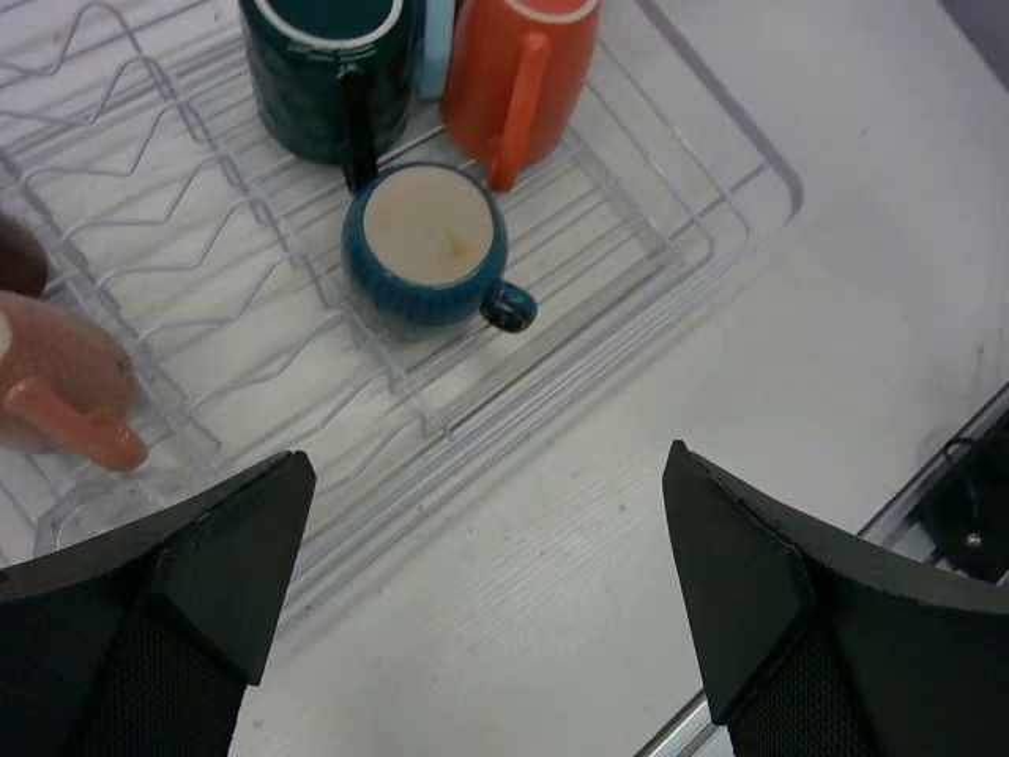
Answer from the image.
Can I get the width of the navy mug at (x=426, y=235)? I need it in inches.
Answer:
About 3.1 in, judging by the image.
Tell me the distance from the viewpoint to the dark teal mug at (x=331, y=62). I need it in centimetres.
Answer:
It's roughly 28.4 cm from the lens.
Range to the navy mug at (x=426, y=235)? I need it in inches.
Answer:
Around 11.5 in.
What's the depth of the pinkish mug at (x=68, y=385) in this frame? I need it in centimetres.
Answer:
Roughly 25.2 cm from the viewpoint.
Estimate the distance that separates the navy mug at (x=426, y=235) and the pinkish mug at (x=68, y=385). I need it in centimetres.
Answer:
About 16.5 cm apart.
